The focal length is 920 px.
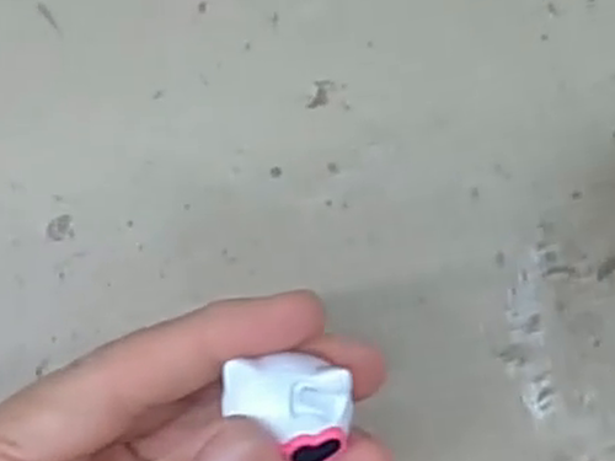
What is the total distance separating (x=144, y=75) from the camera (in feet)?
0.844

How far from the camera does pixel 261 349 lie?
0.184 m

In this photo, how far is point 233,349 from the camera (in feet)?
0.601

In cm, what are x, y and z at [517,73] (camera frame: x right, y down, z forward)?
(6.0, -4.5, 26.9)

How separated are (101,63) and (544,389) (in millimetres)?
153

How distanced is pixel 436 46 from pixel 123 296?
114mm

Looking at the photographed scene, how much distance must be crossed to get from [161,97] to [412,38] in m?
0.074

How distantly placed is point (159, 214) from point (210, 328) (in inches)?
3.00

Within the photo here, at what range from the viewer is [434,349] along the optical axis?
256 millimetres

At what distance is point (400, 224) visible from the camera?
10.13 inches

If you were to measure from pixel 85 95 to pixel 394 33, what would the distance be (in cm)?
9.0

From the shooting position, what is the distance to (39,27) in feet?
0.856

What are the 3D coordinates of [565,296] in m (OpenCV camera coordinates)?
(0.071, 0.018, 0.262)

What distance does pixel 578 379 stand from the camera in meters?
0.259

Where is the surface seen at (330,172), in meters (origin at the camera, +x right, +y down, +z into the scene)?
(0.006, -0.016, 0.258)

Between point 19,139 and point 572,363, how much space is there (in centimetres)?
16.5

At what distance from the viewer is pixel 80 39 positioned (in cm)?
26.0

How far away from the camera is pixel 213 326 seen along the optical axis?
0.600ft
